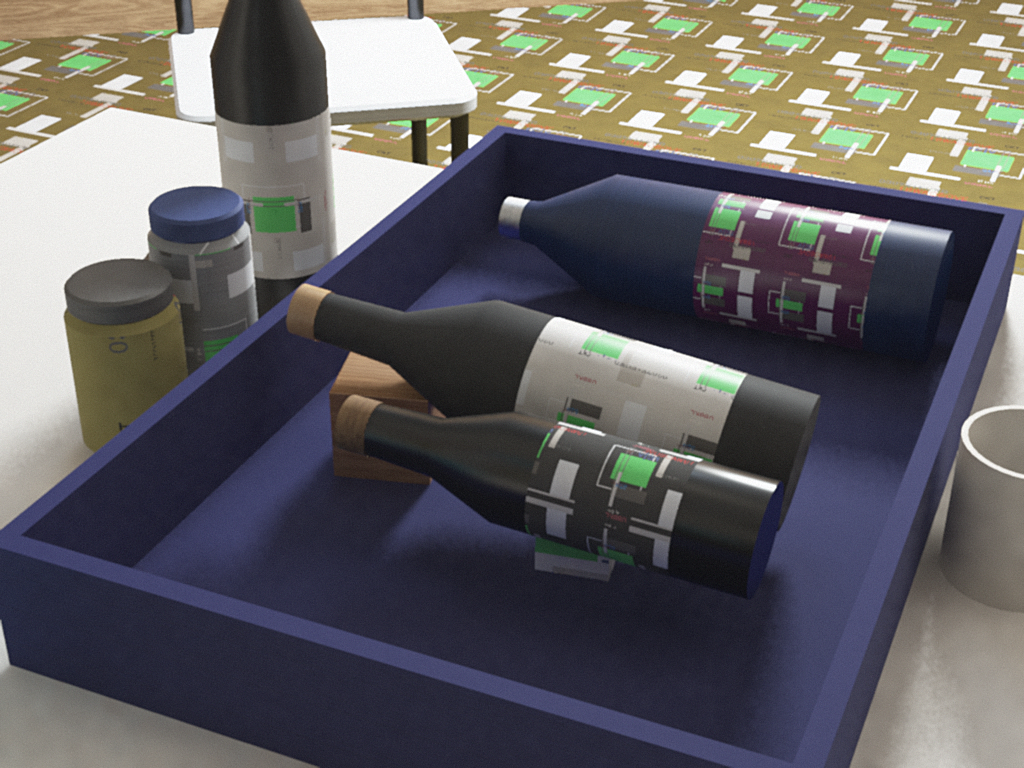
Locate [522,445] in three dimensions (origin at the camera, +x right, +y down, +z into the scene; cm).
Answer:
(0.5, 3.1, 76.8)

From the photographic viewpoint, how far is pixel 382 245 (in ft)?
3.399

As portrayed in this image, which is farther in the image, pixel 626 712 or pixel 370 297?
pixel 370 297

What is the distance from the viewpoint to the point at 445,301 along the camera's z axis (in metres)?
1.105

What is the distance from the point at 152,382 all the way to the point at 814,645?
405 mm

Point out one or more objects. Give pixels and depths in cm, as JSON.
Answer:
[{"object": "bottle", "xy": [573, 379], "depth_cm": 82.0}]

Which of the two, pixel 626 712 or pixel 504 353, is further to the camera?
pixel 504 353

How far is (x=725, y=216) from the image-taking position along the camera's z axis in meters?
1.032

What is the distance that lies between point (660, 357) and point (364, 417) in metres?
0.161

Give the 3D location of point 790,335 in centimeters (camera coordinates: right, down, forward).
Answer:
(18.9, -3.3, 104.8)

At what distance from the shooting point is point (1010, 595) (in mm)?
805

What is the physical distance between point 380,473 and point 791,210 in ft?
1.104

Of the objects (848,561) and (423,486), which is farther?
(423,486)

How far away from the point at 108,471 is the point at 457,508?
0.199m

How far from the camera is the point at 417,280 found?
1.100 meters

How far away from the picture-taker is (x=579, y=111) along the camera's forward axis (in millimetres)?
3517

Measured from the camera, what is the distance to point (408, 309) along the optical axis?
3.591 ft

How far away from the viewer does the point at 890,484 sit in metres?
0.907
